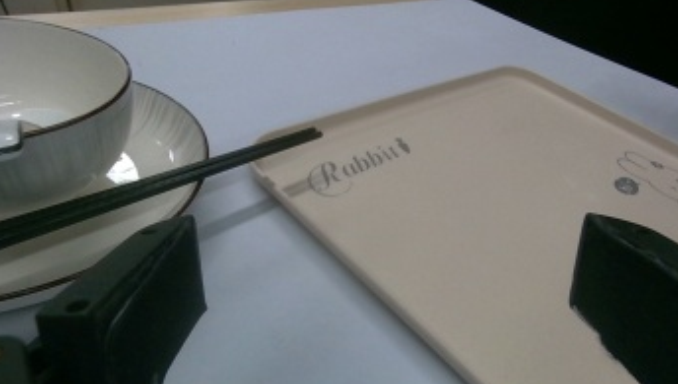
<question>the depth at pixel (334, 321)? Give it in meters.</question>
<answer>Approximately 0.206 m.</answer>
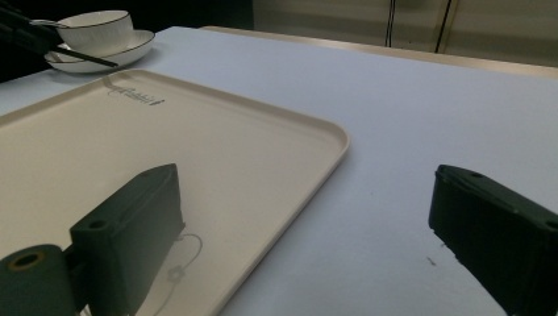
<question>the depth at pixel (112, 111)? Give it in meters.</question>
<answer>Approximately 0.345 m.</answer>
